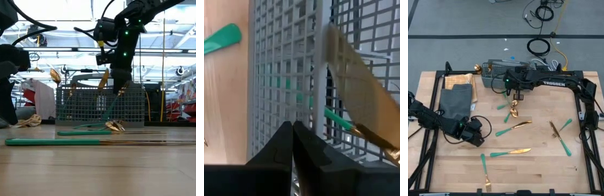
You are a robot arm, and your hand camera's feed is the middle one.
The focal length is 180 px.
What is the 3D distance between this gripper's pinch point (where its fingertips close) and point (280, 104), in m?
0.041

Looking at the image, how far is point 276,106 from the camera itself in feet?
0.496

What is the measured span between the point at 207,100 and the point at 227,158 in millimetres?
73

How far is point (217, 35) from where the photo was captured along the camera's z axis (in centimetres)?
17.6

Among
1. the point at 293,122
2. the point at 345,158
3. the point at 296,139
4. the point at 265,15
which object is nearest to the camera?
the point at 345,158

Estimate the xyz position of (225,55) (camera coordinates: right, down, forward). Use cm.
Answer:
(-8.5, -4.7, 18.5)

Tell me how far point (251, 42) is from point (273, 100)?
0.270 feet

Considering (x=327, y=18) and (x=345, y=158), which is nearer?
(x=345, y=158)

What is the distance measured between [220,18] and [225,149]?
14.8 centimetres

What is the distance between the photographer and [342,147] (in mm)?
228

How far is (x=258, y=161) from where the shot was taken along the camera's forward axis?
0.193 feet

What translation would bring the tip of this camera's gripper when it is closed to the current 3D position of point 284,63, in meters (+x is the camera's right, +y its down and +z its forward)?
(-0.007, -0.047, 0.032)

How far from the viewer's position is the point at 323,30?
0.100 meters

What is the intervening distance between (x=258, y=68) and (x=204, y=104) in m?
0.071

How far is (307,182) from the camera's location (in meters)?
0.074

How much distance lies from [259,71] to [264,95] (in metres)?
0.028

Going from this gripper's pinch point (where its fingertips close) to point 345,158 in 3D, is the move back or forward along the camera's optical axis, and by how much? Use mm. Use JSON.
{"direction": "back", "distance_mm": 41}

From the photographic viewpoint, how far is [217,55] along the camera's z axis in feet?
0.591

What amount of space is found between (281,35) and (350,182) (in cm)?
12.8

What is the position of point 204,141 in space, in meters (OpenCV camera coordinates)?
(-0.107, 0.048, 0.178)

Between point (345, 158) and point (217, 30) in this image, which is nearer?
point (345, 158)

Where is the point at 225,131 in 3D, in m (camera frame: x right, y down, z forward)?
(-0.089, 0.039, 0.191)

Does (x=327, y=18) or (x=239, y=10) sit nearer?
(x=327, y=18)

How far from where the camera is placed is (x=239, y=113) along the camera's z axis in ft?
0.655

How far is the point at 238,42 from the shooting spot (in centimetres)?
19.2

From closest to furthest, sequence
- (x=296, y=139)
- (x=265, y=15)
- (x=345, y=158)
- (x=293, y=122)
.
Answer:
(x=345, y=158) < (x=296, y=139) < (x=293, y=122) < (x=265, y=15)

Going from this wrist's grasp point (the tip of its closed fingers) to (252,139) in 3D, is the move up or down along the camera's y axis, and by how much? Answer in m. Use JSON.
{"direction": "down", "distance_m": 0.028}
